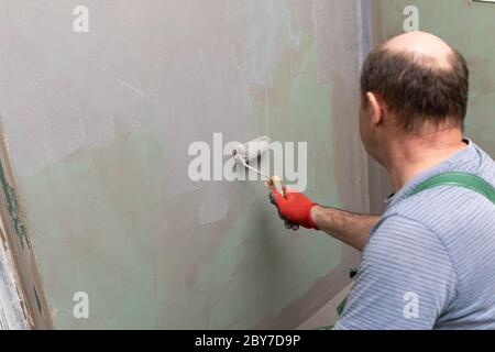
> I'd like to know which is nearer the camera: the red work glove or the surface at [85, 62].
surface at [85, 62]
> Can you tell how far the paint roller at [252, 155] is from the camera? (Unit: cm) Roughly is fine.
227
> Work out how far the red work glove at [294, 207] is from the paint roller at [252, 155]. (Unit: cm) Roughly is fine.
16
> Is the surface at [300, 169] at less than 100 centimetres from the camera?
nope
> Find the real distance, not the image one, between the surface at [300, 169] and the surface at [326, 48]. (Unit: cm) Roughly is fine.
31
> Is distance camera to the surface at [484, 41] smaller than 400 centimetres?
yep
